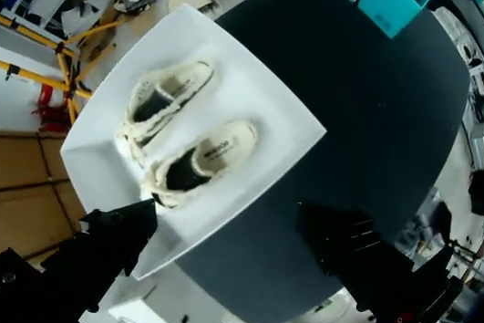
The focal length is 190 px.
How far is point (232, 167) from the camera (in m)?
0.31
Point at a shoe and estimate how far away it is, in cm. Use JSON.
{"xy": [174, 180], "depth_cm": 31.5}
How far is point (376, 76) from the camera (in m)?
0.32
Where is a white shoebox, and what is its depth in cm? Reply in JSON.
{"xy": [105, 175], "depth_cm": 37.7}
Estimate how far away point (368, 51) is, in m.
0.33
